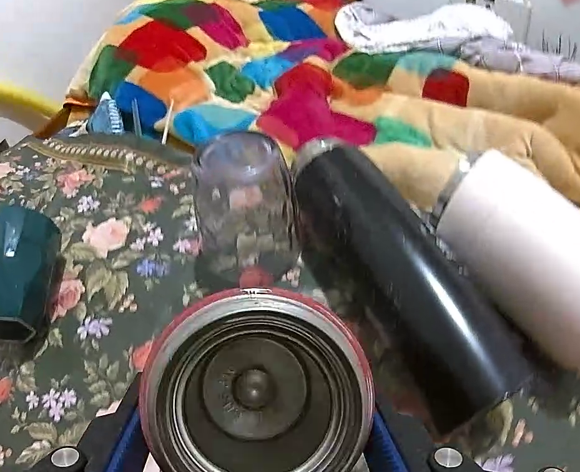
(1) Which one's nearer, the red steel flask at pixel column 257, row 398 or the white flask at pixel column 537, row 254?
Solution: red steel flask
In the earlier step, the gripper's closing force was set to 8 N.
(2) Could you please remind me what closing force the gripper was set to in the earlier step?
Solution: The gripper's closing force was set to 8 N.
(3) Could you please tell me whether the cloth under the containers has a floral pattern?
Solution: Yes, it does.
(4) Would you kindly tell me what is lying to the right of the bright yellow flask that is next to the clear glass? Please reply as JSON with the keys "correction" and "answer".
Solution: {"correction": "The flask next to the clear glass is black, not bright yellow.", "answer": "a white flask"}
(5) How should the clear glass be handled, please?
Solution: Grip it gently to avoid breakage.
